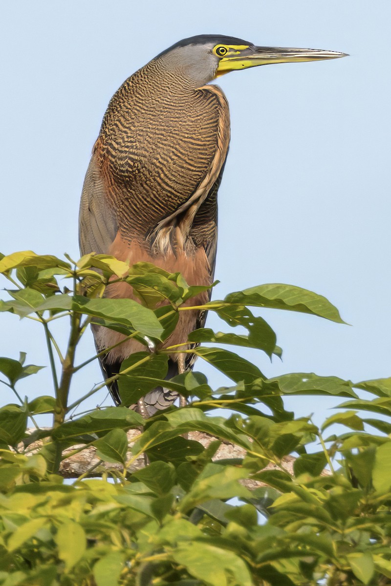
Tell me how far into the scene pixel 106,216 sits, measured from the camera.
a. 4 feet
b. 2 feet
a
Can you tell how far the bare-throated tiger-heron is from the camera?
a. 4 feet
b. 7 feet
a
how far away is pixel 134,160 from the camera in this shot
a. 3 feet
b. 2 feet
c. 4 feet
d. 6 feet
c
